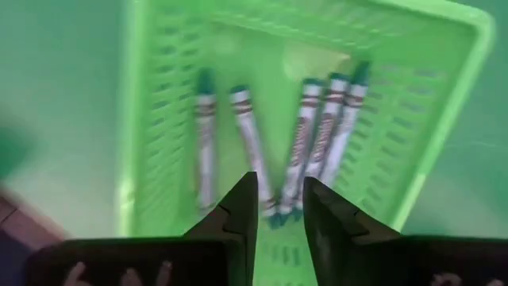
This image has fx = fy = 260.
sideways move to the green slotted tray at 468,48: 0.058 meters right
